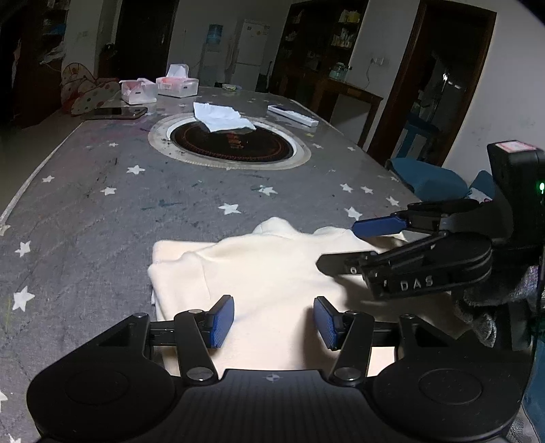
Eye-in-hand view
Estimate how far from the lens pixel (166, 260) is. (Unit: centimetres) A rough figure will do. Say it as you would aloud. Seventeen centimetres
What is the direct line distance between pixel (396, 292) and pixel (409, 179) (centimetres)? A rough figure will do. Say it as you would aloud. One hundred seventeen centimetres
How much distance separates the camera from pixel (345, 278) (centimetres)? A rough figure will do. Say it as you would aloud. Twenty-one centimetres
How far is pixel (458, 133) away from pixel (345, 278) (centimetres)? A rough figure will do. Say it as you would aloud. Two hundred one centimetres
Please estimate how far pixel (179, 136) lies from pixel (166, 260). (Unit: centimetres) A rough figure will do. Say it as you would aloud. Thirty-two centimetres
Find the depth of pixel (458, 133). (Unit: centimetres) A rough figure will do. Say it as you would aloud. One hundred forty-three centimetres
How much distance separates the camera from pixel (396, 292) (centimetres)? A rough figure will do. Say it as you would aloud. Fourteen centimetres
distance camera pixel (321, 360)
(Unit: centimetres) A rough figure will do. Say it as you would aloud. Fifteen centimetres
